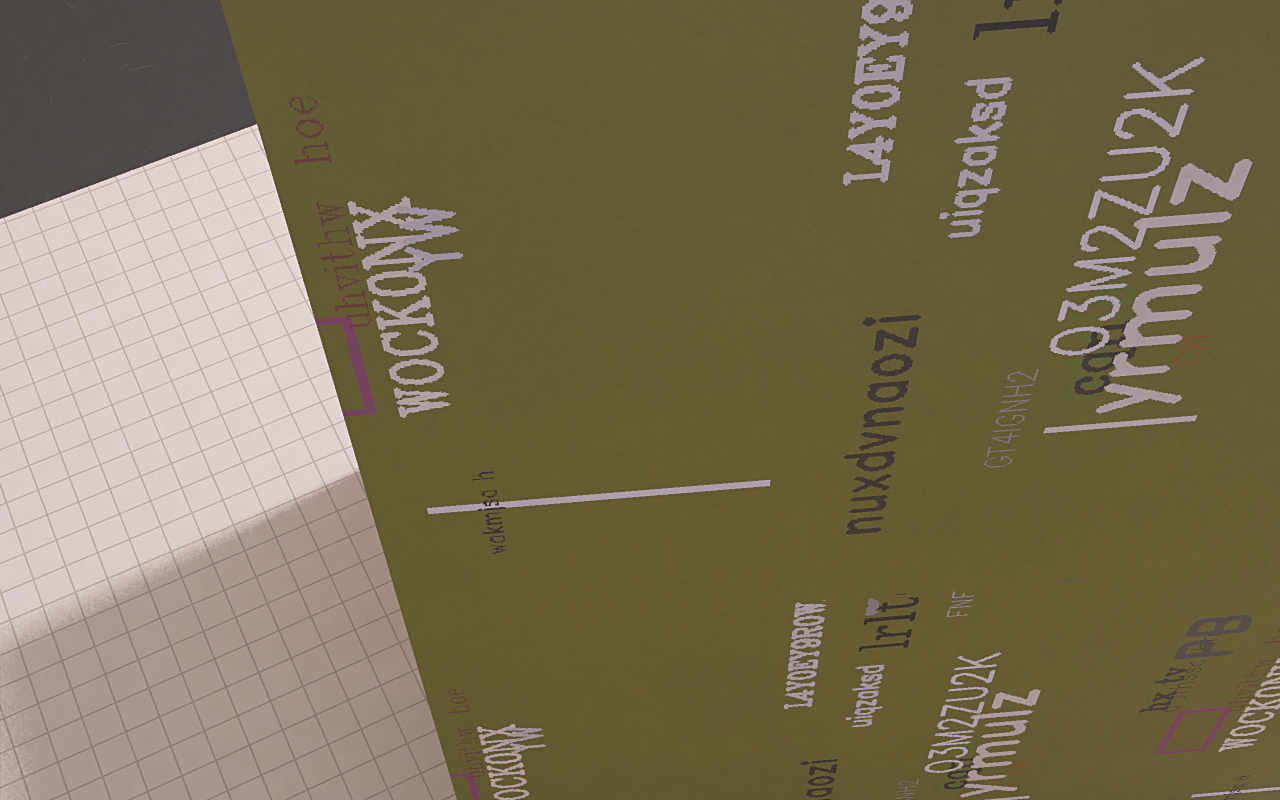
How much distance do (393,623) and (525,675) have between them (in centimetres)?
14.5

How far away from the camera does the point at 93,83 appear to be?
153.1cm

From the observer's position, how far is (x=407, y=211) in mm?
197

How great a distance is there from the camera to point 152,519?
0.455m

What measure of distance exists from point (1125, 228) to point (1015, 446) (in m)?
0.048

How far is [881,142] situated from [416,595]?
4.53 inches

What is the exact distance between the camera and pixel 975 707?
326 mm

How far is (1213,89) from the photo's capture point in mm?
191

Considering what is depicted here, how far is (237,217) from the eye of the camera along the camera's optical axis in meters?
0.510

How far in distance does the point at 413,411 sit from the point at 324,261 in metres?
0.033

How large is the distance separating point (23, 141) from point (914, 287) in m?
1.409

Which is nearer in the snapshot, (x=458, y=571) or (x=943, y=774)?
(x=458, y=571)

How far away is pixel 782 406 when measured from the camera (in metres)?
0.236

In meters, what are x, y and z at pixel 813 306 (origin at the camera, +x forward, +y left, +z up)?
(0.218, -0.021, 0.012)

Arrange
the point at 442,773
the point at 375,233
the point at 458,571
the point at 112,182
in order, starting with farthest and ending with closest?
the point at 112,182
the point at 442,773
the point at 458,571
the point at 375,233

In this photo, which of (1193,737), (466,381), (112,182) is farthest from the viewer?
(112,182)

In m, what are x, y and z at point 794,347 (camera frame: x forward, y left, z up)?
(0.225, -0.020, 0.007)

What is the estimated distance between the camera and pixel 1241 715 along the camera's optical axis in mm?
340

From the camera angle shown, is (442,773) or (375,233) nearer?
(375,233)

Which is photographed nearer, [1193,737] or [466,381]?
[466,381]

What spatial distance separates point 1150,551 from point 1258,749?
99 mm

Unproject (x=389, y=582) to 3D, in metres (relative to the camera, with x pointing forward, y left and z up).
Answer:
(0.444, 0.063, -0.046)

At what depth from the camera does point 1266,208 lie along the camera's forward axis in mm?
209
